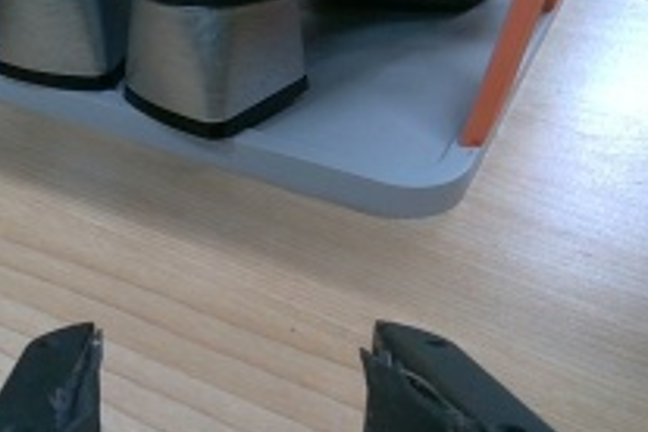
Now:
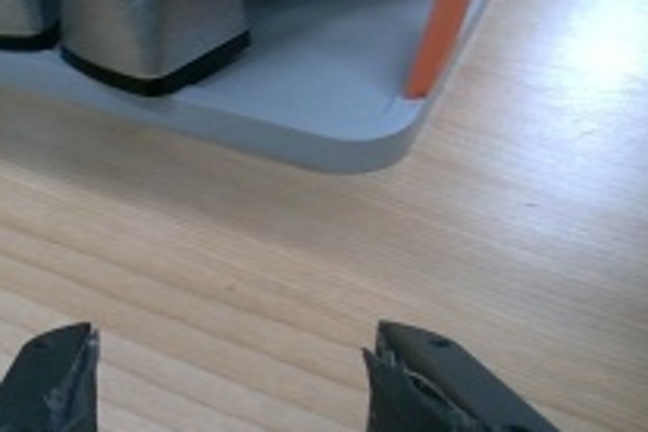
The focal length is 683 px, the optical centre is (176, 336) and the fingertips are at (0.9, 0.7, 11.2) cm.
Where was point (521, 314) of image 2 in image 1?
[578, 363]
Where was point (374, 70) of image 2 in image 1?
[429, 117]
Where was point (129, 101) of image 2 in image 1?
[192, 143]
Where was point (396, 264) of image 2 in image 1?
[454, 310]
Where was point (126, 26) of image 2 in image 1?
[193, 73]
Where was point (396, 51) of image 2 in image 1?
[450, 98]
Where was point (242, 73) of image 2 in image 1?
[300, 116]
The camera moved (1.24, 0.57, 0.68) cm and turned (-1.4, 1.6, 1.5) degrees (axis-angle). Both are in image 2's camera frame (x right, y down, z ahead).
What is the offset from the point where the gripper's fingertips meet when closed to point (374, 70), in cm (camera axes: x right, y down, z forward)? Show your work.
Match in image 1: (429, 117)
Lens distortion: small
Without the rotation = (429, 117) rotated by (1.4, -1.6, -1.5) degrees = (404, 94)
Shift in x = 404 - 374 = 30 px
Pixels from centre = 404 - 176 = 228 px
Depth = (focal length * move right - pixels from centre * move ahead) / shift = (683 * 1.24 - 228 * 0.68) / 30 = (846.92 - 155.04) / 30 = 691.88 / 30 = 23.1 cm
Right of the camera = (x - centre x) * depth / focal length = (374 - 176) * 23.1 / 683 = 6.7 cm
Down from the camera = (y - centre y) * depth / focal length = (70 - 336) * 23.1 / 683 = -9.0 cm
Offset = (right, down, depth) - fingertips = (6.7, -9.0, 23.1) - (0.9, 0.7, 11.2) = (5.8, -9.7, 11.9) cm
Between the fingers? no
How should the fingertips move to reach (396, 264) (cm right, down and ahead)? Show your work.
Match in image 1: (454, 310)
Lens distortion: small
Without the rotation = (454, 310) rotated by (1.4, -1.6, -1.5) degrees = (431, 287)
Shift in x = 431 - 396 = 35 px
Pixels from centre = 431 - 176 = 255 px
Depth = (focal length * move right - pixels from centre * move ahead) / shift = (683 * 1.24 - 255 * 0.68) / 35 = (846.92 - 173.4) / 35 = 673.52 / 35 = 19.2 cm
Right of the camera = (x - centre x) * depth / focal length = (396 - 176) * 19.2 / 683 = 6.2 cm
Down from the camera = (y - centre y) * depth / focal length = (264 - 336) * 19.2 / 683 = -2.0 cm
Offset = (right, down, depth) - fingertips = (6.2, -2.0, 19.2) - (0.9, 0.7, 11.2) = (5.3, -2.7, 8.0) cm
Between the fingers? no
